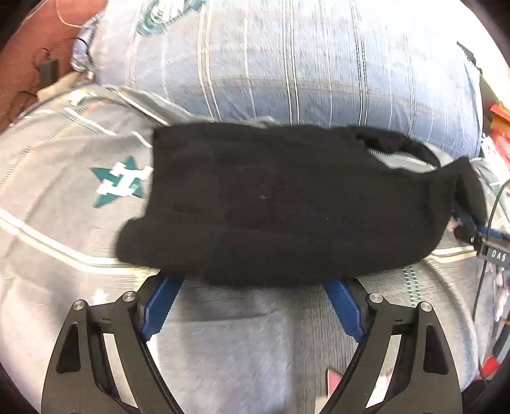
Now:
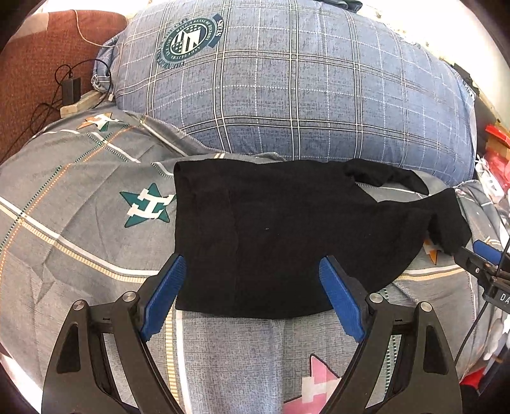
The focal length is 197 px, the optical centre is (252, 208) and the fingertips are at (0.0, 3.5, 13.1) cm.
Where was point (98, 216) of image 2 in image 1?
[64, 197]
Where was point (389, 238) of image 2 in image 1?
[413, 209]
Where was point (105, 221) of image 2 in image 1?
[72, 203]
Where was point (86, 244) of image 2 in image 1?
[50, 231]
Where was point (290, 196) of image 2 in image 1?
[294, 160]
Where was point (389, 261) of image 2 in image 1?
[416, 237]
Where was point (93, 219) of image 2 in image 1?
[59, 201]
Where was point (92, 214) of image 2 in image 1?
[58, 196]
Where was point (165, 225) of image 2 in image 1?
[140, 201]
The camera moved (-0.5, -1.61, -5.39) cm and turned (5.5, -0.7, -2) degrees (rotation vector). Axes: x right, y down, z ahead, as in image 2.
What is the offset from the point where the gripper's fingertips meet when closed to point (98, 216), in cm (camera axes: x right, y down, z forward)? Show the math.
In image 1: (64, 197)
Lens distortion: too large to triangulate
Estimated depth ≈ 20.3 cm
Right of the camera ≈ -20.7 cm
Down from the camera ≈ 1.0 cm
Offset = (right, down, depth) − fingertips = (-20.7, 1.0, 20.3) − (0.0, 3.5, 13.1) = (-20.7, -2.5, 7.2) cm
Between the fingers? no
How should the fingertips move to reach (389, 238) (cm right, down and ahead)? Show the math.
In image 1: (413, 209)
Lens distortion: too large to triangulate
Estimated depth ≈ 20.4 cm
Right of the camera ≈ 17.5 cm
Down from the camera ≈ 3.7 cm
Offset = (right, down, depth) − fingertips = (17.5, 3.7, 20.4) − (0.0, 3.5, 13.1) = (17.5, 0.2, 7.3) cm
Between the fingers? no
